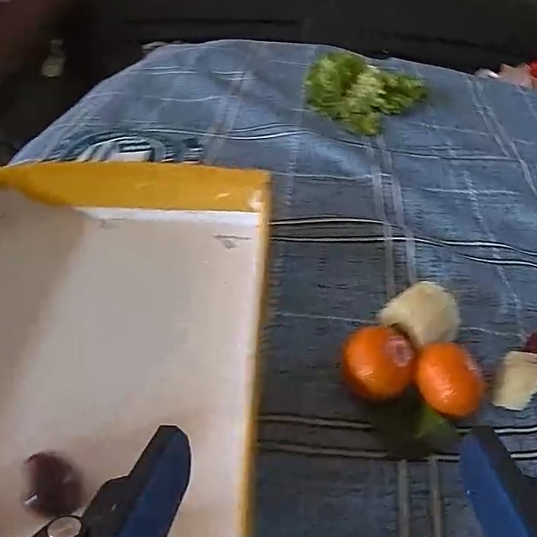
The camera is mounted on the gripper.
Question: Would you mind estimating how wide the pale fruit chunk seen at (423, 309) is?
Answer: Approx. 3.8 centimeters

Question: From this photo, how wide is the tangerine seen at (376, 358)?
Answer: Approx. 3.5 centimeters

Question: What's the 3D distance the pale fruit chunk seen at (423, 309) to the yellow-rimmed white tray seen at (71, 309)?
Answer: Approx. 20.1 centimeters

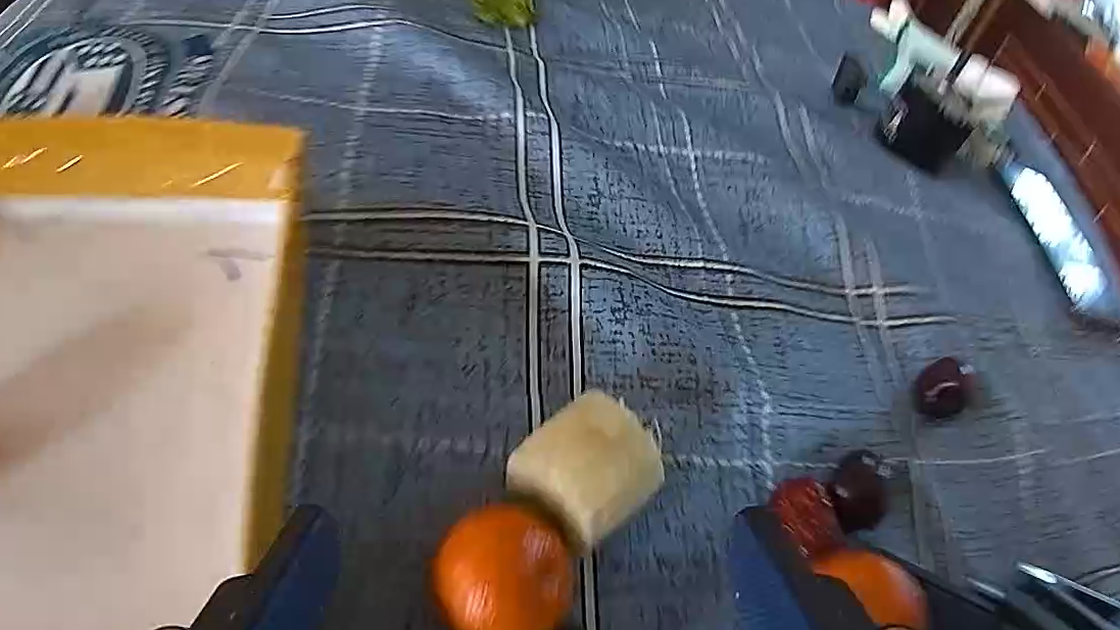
Question: Would you mind estimating how wide the pale peeled chunk seen at (590, 463) is?
Answer: Approx. 3.4 centimeters

Question: What's the 3D distance the pale peeled chunk seen at (590, 463) to the yellow tray seen at (103, 283)?
Answer: Approx. 17.3 centimeters

